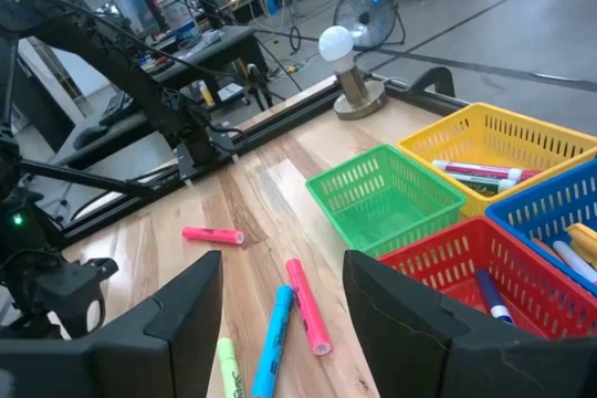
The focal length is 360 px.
**Tell me the sideways offset of the red basket near x=553, y=309 relative to the end effector. No need to be exact. Don't use digits.**
right twenty centimetres

**Left/right offset of the green basket near x=388, y=203 with respect to the end effector? No need to be exact. Don't use digits.**
right sixteen centimetres

**How far is the blue marker near x=268, y=366 displaced vertically from the end effector's aim, in the end effector frame? No need to be exact. Don't use digits.**
down nineteen centimetres

**Which direction and how far sideways to align the fingertips with the magenta marker near x=502, y=173? No need to be exact. Don't use digits.**
right twenty-five centimetres

